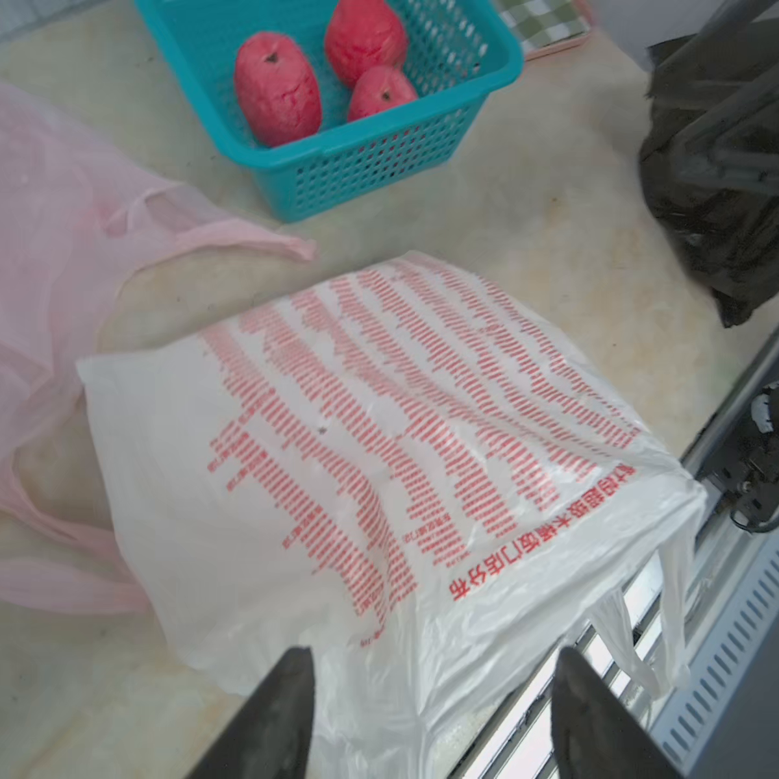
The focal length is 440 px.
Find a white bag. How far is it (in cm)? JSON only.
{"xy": [389, 485], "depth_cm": 19.9}
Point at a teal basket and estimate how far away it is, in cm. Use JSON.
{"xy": [311, 174], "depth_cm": 34.4}
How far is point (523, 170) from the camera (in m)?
0.456
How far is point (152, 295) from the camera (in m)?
0.352
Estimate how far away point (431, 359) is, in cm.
24.8
